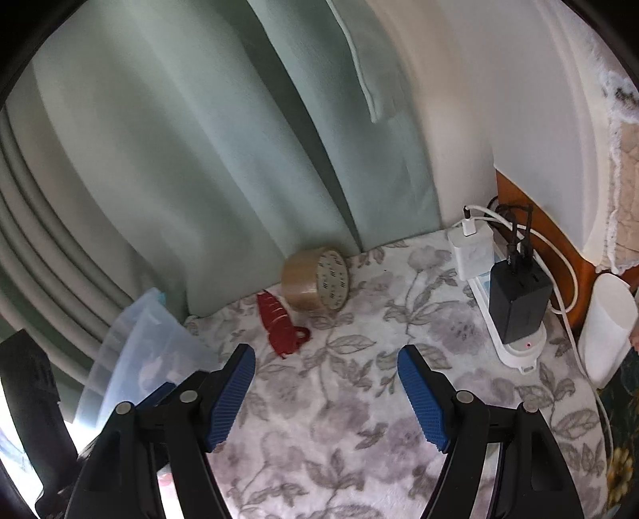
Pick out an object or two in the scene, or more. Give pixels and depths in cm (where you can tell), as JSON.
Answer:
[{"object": "white plug", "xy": [471, 248], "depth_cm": 20.3}, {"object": "tape roll", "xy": [316, 284], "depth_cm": 28.3}, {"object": "white power strip", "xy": [524, 355], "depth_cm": 15.2}, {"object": "black charger", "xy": [517, 296], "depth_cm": 12.8}, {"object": "clip", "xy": [280, 324], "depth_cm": 29.7}, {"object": "white cup", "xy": [607, 327]}]

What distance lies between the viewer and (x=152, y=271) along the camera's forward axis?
1.313ft

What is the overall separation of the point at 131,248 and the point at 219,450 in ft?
1.23

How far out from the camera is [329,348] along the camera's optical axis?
0.965 ft

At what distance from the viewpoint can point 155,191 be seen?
0.888ft

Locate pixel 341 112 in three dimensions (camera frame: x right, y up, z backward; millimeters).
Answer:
(18, 170, -207)

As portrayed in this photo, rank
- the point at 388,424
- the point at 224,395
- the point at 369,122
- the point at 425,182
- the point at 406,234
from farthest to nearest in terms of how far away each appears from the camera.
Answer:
the point at 406,234 → the point at 425,182 → the point at 369,122 → the point at 388,424 → the point at 224,395

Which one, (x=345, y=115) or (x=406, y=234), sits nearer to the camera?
(x=345, y=115)

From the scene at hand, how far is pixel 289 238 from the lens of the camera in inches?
12.87

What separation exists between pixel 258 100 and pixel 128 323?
0.43 metres

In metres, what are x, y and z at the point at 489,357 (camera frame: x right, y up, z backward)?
(0.159, -0.074, -0.189)

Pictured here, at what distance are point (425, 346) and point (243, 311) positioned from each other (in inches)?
12.79

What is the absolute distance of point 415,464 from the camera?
158mm

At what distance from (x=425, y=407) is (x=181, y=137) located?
34.8cm

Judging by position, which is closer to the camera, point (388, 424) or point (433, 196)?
point (388, 424)

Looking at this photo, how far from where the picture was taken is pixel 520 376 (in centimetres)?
15.9

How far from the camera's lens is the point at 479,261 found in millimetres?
213

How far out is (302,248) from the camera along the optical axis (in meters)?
0.34
